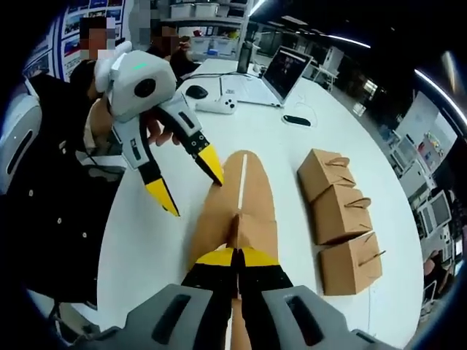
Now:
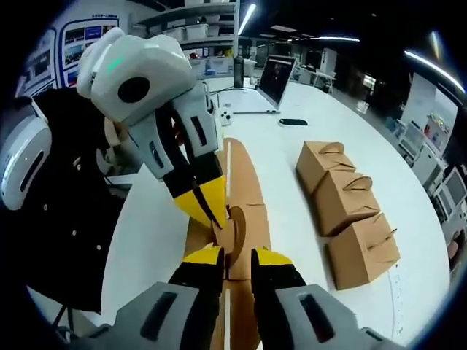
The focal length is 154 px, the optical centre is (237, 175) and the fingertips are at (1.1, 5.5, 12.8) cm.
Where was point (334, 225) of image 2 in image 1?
[330, 238]
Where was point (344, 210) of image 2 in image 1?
[343, 227]
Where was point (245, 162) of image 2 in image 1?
[262, 173]
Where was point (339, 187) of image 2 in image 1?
[341, 203]
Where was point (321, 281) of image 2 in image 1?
[311, 285]
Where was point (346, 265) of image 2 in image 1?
[336, 275]
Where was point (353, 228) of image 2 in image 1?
[349, 245]
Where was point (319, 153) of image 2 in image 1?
[326, 164]
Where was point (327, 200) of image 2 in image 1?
[326, 212]
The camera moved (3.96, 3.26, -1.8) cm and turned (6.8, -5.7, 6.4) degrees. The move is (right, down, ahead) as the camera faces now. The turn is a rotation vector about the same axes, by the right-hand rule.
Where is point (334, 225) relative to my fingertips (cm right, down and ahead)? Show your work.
In image 1: (330, 238)
Lens distortion: too large to triangulate
Depth by eye ≈ 20.7 cm
Right of the camera ≈ 16.0 cm
Down from the camera ≈ 8.2 cm
From the fingertips = (right, down, depth) − fingertips = (16.0, 8.2, 20.7) − (1.1, 5.5, 12.8) = (14.9, 2.7, 7.9) cm
Would the fingertips close on that exact spot? no
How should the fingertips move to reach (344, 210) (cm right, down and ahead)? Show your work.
In image 1: (343, 227)
Lens distortion: too large to triangulate
Depth by eye ≈ 18.7 cm
Right of the camera ≈ 16.0 cm
Down from the camera ≈ 5.2 cm
From the fingertips = (right, down, depth) − fingertips = (16.0, 5.2, 18.7) − (1.1, 5.5, 12.8) = (14.9, -0.3, 5.9) cm
Would the fingertips close on that exact spot? no
